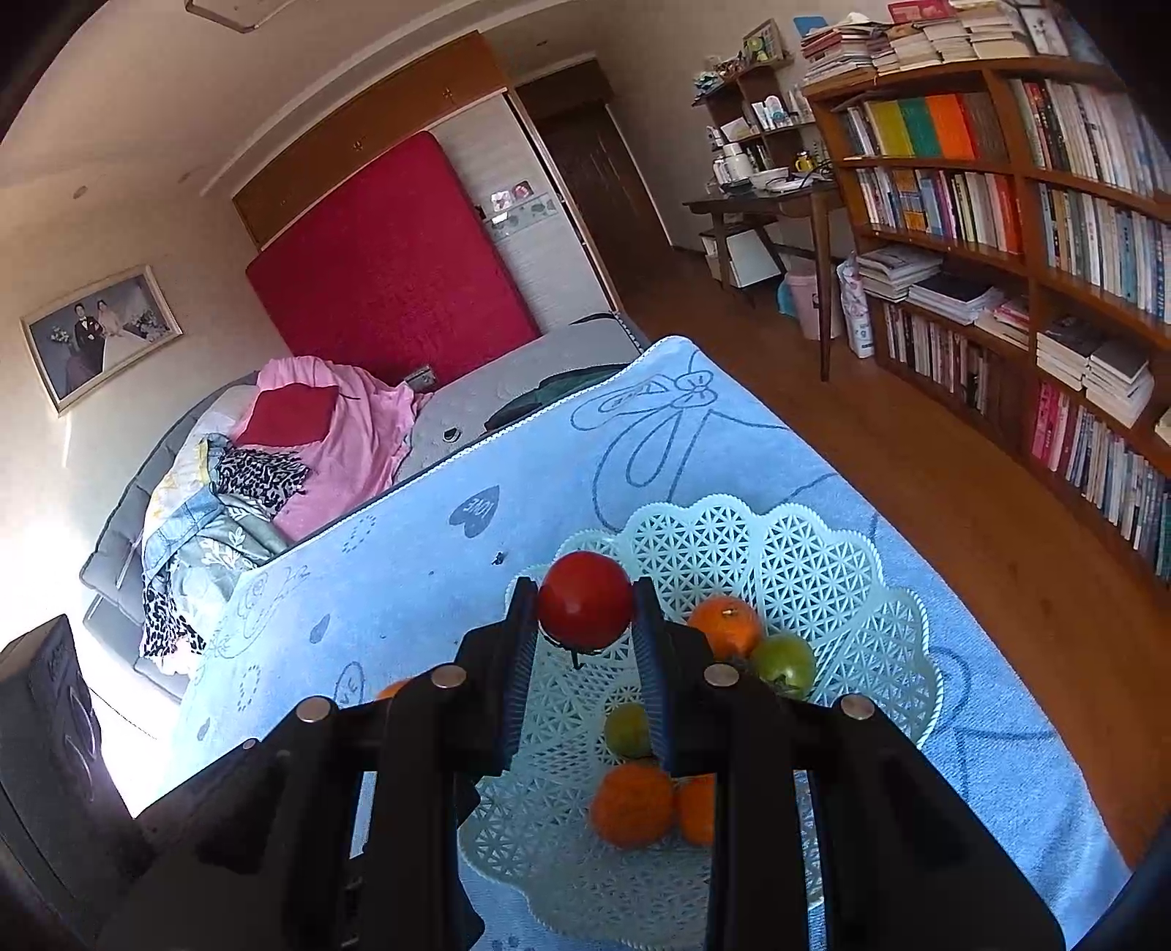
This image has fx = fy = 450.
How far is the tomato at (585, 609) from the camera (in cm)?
12.5
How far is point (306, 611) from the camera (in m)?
0.437
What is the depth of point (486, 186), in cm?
273.6
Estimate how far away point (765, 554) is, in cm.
22.2
